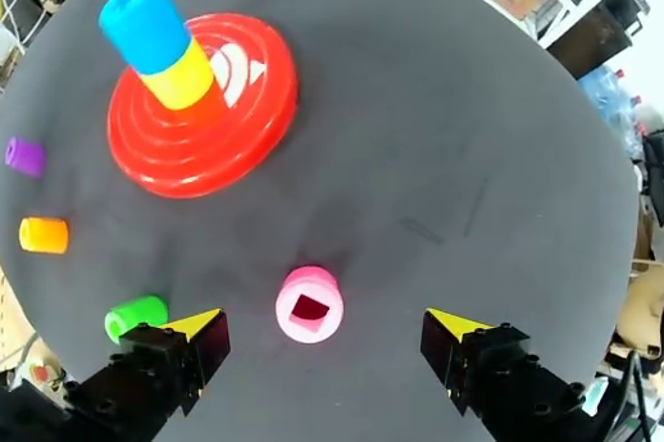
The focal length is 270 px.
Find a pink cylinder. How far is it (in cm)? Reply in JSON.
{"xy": [308, 304], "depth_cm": 13.0}
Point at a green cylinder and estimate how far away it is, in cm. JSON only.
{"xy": [149, 310], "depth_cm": 15.7}
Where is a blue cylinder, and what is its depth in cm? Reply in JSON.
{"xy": [142, 39], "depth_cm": 9.2}
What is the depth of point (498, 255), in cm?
19.4
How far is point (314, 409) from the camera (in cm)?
17.5
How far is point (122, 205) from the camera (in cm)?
17.8
